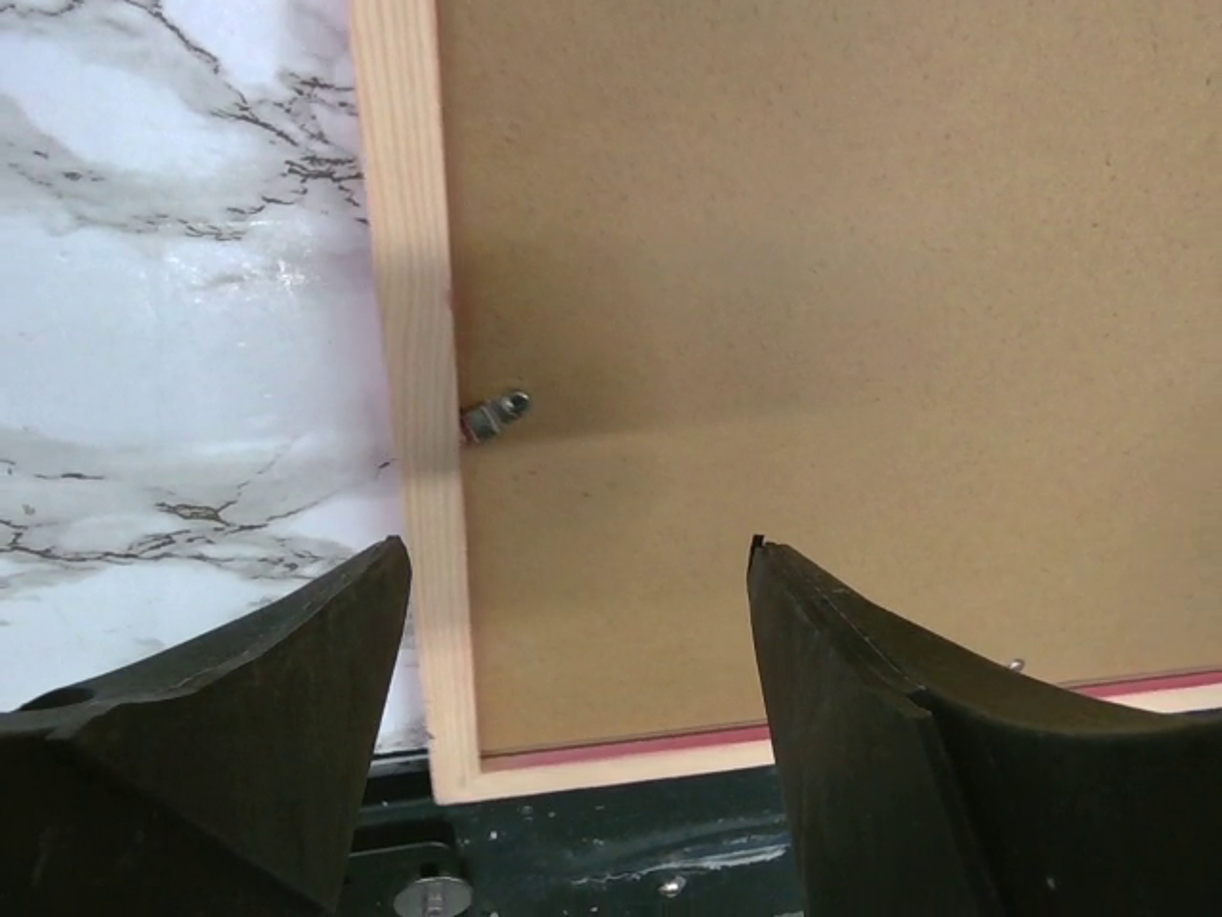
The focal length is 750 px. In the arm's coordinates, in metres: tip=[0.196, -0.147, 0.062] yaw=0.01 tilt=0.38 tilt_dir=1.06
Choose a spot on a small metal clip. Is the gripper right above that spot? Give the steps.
Small metal clip: at (482, 421)
Going straight down, the gripper lands at: (553, 443)
Gap right in the image: about -0.017 m
Gap up in the image: about 0.009 m
Image right, in the arm's axes = (cos(yaw), sin(yaw)) = (cos(0.01), sin(0.01)) = (1.000, 0.010)
Image up, in the arm's axes = (-sin(yaw), cos(yaw)) = (-0.010, 1.000)
Move = gap right * image right + gap up * image up = -0.017 * (1.000, 0.010) + 0.009 * (-0.010, 1.000) = (-0.017, 0.009) m
New position = tip + move = (0.196, -0.147) + (-0.017, 0.009) = (0.179, -0.138) m
Length of the move = sqrt((-0.017)^2 + 0.009^2) = 0.019 m
Lined up (within 0.02 m)? 0.019 < 0.02, so yes
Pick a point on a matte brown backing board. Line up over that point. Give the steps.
Matte brown backing board: at (850, 281)
Going straight down, the gripper lands at: (553, 443)
Gap right in the image: about 0.074 m
Gap up in the image: about 0.038 m
Image right, in the arm's axes = (cos(yaw), sin(yaw)) = (cos(0.01), sin(0.01)) = (1.000, 0.010)
Image up, in the arm's axes = (-sin(yaw), cos(yaw)) = (-0.010, 1.000)
Move = gap right * image right + gap up * image up = 0.074 * (1.000, 0.010) + 0.038 * (-0.010, 1.000) = (0.074, 0.039) m
New position = tip + move = (0.196, -0.147) + (0.074, 0.039) = (0.270, -0.108) m
Length of the move = sqrt(0.074^2 + 0.039^2) = 0.084 m
Lined up before moving (within 0.02 m)? 0.084 >= 0.02, so no
